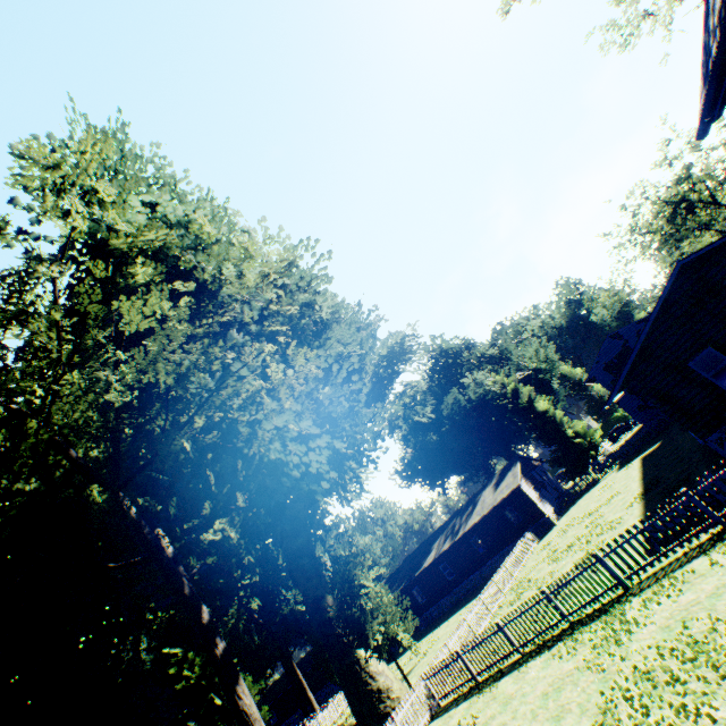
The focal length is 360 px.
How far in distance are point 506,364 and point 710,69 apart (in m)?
59.7

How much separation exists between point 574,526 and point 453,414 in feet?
85.6

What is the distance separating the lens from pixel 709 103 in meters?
6.17

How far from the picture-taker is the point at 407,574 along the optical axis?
41.8 m

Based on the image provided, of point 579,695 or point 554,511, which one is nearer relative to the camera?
point 579,695

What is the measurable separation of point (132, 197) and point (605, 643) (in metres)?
24.1

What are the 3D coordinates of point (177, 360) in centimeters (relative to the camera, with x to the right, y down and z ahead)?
(-469, -7, 917)

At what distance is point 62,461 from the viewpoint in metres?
11.2

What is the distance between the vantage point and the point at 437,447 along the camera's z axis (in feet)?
166

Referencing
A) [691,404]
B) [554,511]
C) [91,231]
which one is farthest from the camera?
[554,511]

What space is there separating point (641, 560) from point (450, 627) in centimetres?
2140

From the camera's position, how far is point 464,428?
4966 centimetres

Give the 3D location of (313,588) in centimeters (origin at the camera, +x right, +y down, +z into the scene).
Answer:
(-323, 1476, 2380)

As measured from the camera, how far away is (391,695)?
19.9 m

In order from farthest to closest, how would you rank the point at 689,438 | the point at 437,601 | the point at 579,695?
the point at 437,601 > the point at 689,438 > the point at 579,695

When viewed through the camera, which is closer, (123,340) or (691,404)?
(123,340)

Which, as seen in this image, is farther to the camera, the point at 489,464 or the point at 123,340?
the point at 489,464

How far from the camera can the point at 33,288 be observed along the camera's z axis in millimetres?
8812

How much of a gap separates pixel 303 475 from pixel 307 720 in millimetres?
32598

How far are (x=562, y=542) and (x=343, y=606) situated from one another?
15921mm

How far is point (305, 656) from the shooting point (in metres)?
66.3

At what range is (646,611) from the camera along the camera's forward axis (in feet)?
32.5

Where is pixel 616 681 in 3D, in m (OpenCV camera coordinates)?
(5.90, 7.41, 8.45)
